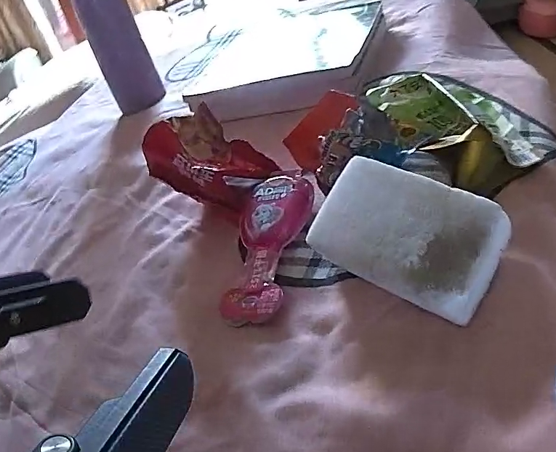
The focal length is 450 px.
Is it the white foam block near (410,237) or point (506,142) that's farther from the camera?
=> My answer is point (506,142).
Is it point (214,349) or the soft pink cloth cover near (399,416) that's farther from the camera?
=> My answer is point (214,349).
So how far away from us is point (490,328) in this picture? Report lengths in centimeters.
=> About 15.5 centimeters.
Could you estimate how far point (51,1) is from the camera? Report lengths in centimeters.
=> 218.0 centimeters, roughly.
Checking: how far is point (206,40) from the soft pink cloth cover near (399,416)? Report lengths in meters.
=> I get 0.590 meters.
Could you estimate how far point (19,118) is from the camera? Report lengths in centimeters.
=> That's 137.7 centimeters.
